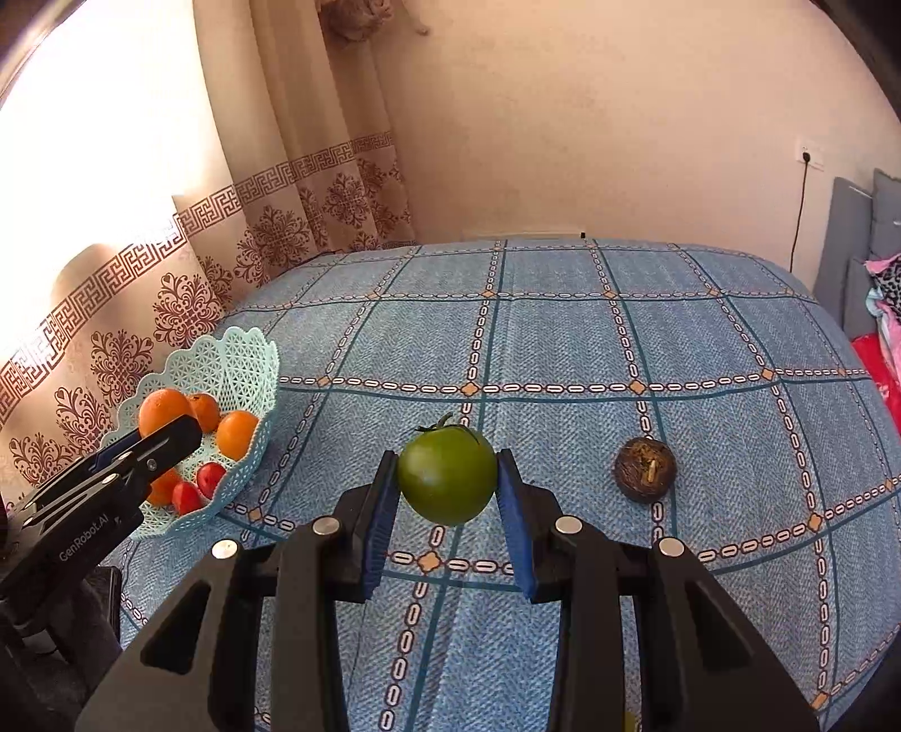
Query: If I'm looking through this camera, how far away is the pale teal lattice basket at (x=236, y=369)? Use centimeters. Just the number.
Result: 29.0
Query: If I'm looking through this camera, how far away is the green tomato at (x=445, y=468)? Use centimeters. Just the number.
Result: 10.6
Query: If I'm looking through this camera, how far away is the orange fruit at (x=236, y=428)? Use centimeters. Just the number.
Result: 21.7
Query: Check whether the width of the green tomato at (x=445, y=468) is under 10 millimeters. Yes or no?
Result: No.
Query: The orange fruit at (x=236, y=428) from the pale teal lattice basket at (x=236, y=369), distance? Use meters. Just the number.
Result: 0.098
